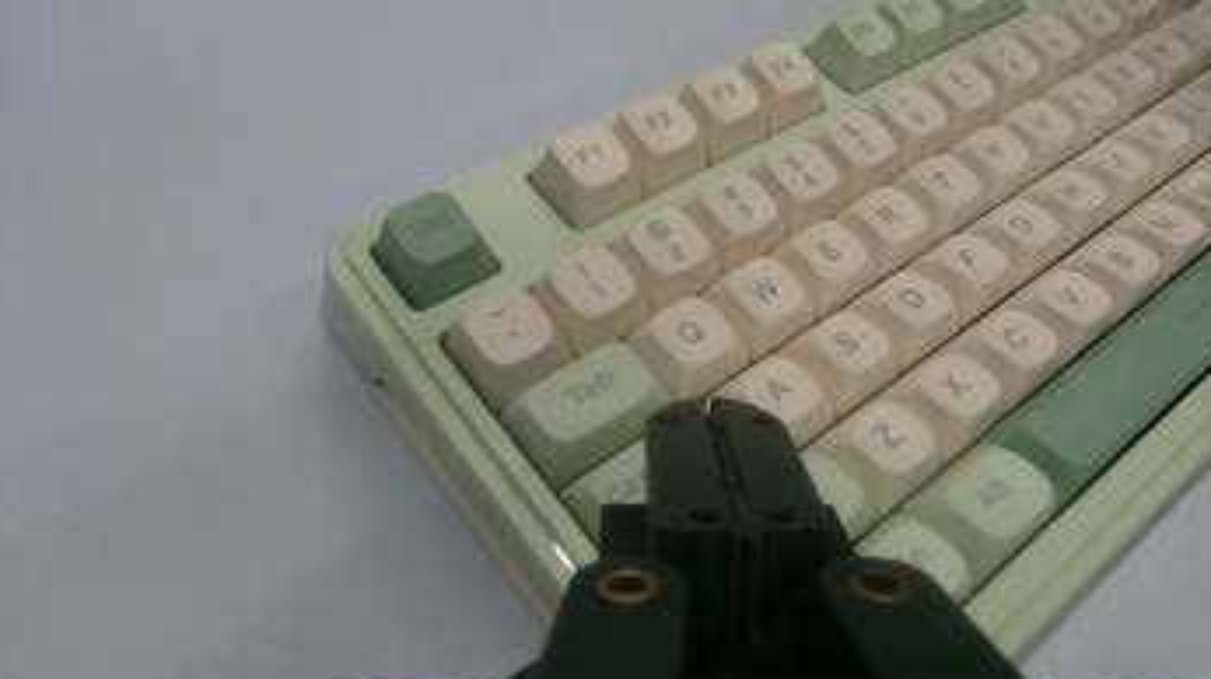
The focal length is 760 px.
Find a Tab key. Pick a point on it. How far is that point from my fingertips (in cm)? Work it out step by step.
Where the fingertips would meet: pixel (691, 471), depth ~ 11.4 cm
Tab key: pixel (586, 400), depth ~ 13.3 cm
Forward = object depth - fingertip depth = 13.3 - 11.4 = 1.9 cm
Right of the fingertips ~ -1.7 cm
Down from the fingertips ~ -1.1 cm
Total distance = sqrt(forward**2 + right**2 + down**2) = sqrt(1.9**2 + (-1.7)**2 + (-1.1)**2) = 2.8 cm
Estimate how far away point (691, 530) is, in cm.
7.7
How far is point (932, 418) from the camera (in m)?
0.137
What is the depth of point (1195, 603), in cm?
15.1
